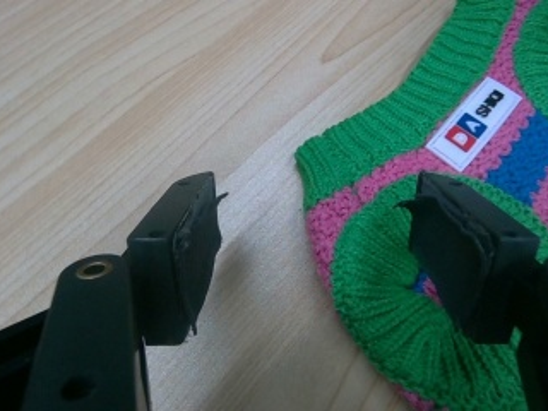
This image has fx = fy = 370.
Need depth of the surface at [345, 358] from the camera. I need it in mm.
Depth: 103 mm.
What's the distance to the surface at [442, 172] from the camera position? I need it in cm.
Looks like 11.6 cm.
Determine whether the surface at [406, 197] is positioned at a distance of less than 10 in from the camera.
yes
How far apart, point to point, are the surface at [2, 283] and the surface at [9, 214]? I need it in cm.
It's about 2.3 cm.
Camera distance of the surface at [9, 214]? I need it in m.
0.127 m or so.
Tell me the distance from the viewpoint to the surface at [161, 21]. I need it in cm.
16.2 cm or so.
